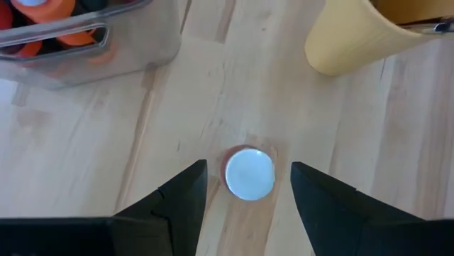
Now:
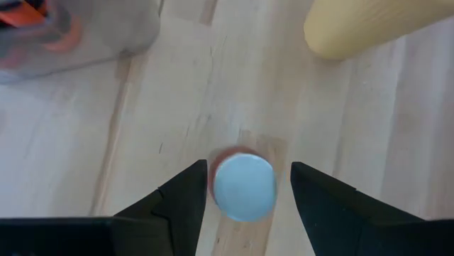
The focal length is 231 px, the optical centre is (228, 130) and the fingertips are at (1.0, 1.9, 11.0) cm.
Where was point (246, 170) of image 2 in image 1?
[250, 162]
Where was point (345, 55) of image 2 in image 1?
[340, 72]
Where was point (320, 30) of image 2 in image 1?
[318, 50]
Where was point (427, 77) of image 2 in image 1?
[415, 92]
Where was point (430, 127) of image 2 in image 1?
[418, 136]
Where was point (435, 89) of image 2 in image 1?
[423, 102]
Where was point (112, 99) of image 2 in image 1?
[138, 104]
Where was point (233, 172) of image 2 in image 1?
[240, 163]
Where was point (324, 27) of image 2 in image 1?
[322, 48]
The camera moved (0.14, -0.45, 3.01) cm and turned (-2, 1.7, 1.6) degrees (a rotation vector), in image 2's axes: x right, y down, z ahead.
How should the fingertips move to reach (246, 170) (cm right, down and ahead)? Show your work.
Same point in image 1: (250, 162)
Lens distortion: small
Without the rotation = (250, 162) rotated by (2, -1.7, -1.6) degrees = (244, 153)
Disparity in y = 153 − 170 = -17 px
Pixels from centre = 153 − 130 = 23 px
Depth = (focal length × move down − pixels from centre × move ahead) / disparity = (231 × (-0.45) − 23 × 3.01) / (-17) = (-103.95 − 69.23) / (-17) = -173.18 / (-17) = 10.2 cm
Right of the camera = (x − centre x) × depth / focal length = (246 − 228) × 10.2 / 231 = 0.8 cm
Down from the camera = (y − centre y) × depth / focal length = (170 − 130) × 10.2 / 231 = 1.8 cm
From the fingertips = (right, down, depth) − fingertips = (0.8, 1.8, 10.2) − (1.0, 1.9, 11.0) = (-0.2, -0.1, -0.8) cm
Between the fingers? yes
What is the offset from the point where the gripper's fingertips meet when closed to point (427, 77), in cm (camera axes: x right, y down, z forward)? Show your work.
Same point in image 1: (415, 92)
Lens distortion: small
Without the rotation = (415, 92) rotated by (2, -1.7, -1.6) degrees = (404, 80)
Disparity in x = 404 − 427 = -23 px
Pixels from centre = 404 − 228 = 176 px
Depth = (focal length × move right − pixels from centre × move ahead) / disparity = (231 × 0.14 − 176 × 3.01) / (-23) = (32.34 − 529.76) / (-23) = -497.42 / (-23) = 21.6 cm
Right of the camera ≈ 18.9 cm
Down from the camera ≈ -5.1 cm
From the fingertips = (right, down, depth) − fingertips = (18.9, -5.1, 21.6) − (1.0, 1.9, 11.0) = (17.9, -7.0, 10.6) cm
Between the fingers? no
